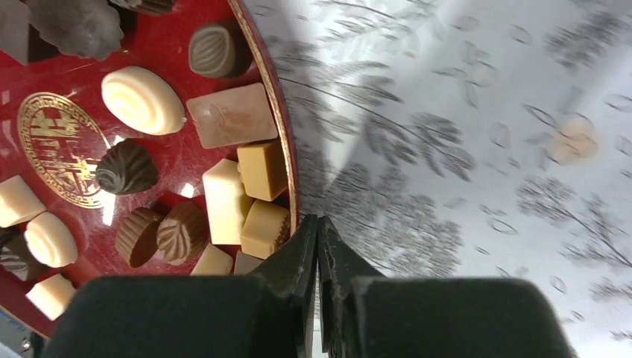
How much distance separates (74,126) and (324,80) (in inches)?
5.69

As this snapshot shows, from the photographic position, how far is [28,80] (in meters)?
0.171

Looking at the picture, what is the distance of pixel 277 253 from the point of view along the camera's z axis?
0.313 ft

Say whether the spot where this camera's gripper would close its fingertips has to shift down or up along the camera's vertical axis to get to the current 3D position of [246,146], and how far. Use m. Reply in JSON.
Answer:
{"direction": "up", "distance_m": 0.033}

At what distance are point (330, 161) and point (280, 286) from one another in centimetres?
8.0

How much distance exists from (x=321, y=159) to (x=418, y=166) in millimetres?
41

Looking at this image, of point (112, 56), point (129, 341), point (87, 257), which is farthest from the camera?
point (87, 257)

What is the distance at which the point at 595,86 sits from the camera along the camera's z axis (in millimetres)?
104

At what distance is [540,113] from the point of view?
0.366ft

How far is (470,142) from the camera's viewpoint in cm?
12.2

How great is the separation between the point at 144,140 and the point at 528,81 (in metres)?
0.172

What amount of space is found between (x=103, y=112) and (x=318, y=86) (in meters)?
0.117

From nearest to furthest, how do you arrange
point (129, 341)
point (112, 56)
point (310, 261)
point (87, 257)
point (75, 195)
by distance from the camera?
1. point (129, 341)
2. point (310, 261)
3. point (112, 56)
4. point (75, 195)
5. point (87, 257)

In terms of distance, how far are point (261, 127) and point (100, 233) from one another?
156mm

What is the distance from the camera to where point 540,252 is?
131 millimetres

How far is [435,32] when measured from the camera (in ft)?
0.364

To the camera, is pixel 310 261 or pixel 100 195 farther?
pixel 100 195

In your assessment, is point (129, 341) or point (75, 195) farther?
point (75, 195)

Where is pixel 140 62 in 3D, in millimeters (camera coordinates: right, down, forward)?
(-82, -55, 147)

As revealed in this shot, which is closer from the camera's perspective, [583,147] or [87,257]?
[583,147]

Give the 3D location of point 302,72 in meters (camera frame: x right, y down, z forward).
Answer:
(-0.007, -0.045, 0.131)

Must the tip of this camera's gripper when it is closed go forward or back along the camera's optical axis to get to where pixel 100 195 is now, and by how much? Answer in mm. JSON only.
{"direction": "forward", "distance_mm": 44}

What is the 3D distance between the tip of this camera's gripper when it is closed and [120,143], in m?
0.110

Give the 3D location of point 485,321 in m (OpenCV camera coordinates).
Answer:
(0.016, 0.013, 0.031)

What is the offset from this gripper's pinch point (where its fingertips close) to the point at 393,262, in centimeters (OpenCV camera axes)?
(3.6, 2.0, 0.5)

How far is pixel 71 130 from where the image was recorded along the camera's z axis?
0.583 ft

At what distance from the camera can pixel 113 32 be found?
135 mm
